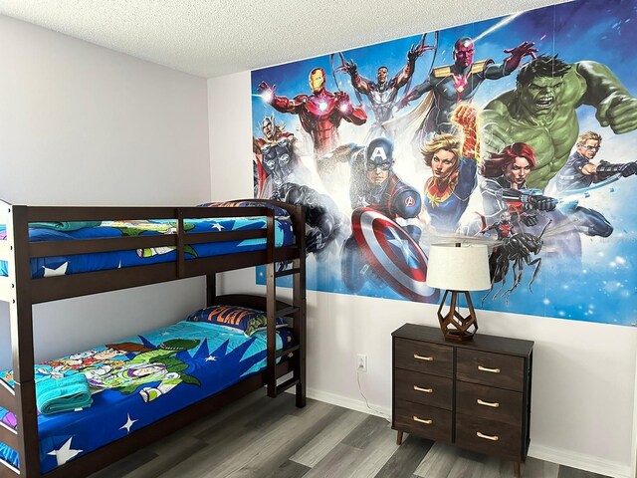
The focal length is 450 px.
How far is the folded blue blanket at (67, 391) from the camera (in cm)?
196.1
